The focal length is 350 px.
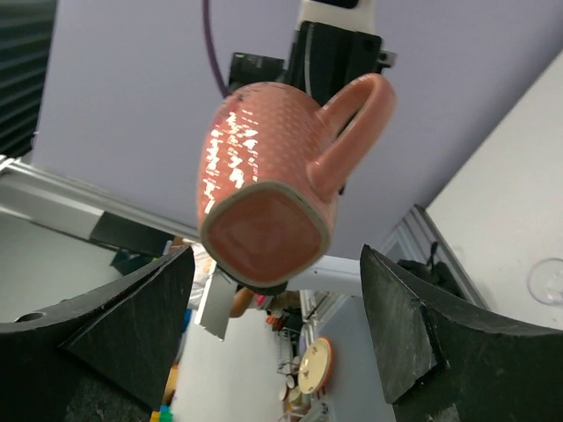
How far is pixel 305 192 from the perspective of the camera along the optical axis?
13.4cm

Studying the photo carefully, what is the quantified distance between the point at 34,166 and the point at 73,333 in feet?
2.917

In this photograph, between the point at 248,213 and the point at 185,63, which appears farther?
the point at 185,63

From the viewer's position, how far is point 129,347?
89mm

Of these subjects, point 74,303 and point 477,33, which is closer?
point 74,303

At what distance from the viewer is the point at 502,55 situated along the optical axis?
686 millimetres

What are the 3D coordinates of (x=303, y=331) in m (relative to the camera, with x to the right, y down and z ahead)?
(0.051, 0.426, 1.201)

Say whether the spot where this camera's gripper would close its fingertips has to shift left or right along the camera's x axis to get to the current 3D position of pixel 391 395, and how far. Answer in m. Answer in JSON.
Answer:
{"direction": "right", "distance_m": 0.036}

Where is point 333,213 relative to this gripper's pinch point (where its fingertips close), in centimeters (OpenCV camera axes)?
(2.5, -1.7, 0.0)

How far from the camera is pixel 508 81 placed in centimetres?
71.3

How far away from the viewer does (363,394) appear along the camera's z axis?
0.799 m

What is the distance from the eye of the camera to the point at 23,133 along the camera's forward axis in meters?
3.068

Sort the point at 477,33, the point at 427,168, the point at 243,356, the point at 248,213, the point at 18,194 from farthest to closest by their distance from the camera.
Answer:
1. the point at 18,194
2. the point at 243,356
3. the point at 427,168
4. the point at 477,33
5. the point at 248,213

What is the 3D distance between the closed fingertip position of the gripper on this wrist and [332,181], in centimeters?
3.9

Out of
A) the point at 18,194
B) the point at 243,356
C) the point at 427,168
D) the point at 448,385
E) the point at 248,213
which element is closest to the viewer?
the point at 448,385

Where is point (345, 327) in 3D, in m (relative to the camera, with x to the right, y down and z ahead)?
(0.160, 0.331, 0.968)

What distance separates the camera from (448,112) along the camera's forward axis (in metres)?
0.748

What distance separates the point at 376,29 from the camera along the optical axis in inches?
25.83

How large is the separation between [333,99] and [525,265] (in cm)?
54.3

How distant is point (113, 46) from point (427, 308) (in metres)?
0.749

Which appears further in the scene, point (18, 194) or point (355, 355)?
point (18, 194)

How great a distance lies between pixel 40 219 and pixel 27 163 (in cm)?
253.3

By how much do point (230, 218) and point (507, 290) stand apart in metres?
0.602

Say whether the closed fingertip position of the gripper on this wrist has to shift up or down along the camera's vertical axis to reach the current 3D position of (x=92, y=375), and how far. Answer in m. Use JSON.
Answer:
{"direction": "down", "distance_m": 0.017}

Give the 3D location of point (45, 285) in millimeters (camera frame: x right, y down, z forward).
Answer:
(-1804, 564, 2542)

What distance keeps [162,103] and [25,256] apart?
2680mm

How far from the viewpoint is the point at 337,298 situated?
41.52 inches
